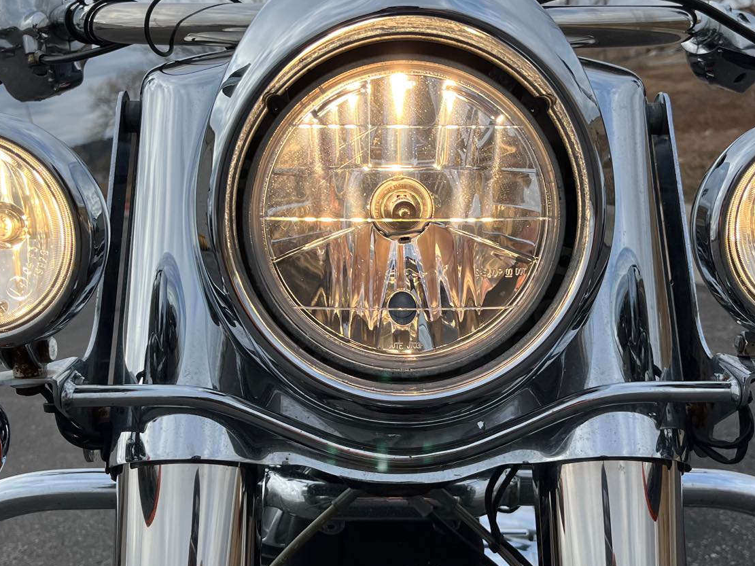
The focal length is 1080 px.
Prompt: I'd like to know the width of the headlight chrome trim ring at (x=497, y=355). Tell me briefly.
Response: 0.197 meters or so.

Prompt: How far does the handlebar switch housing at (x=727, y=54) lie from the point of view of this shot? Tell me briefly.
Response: Somewhere near 0.805 meters.

